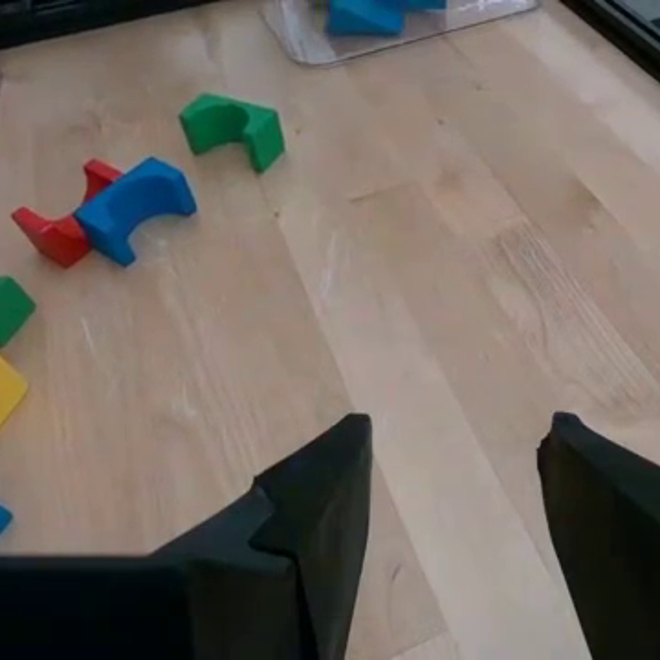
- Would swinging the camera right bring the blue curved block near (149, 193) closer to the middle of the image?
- no
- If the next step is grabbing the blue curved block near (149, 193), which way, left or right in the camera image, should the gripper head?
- left
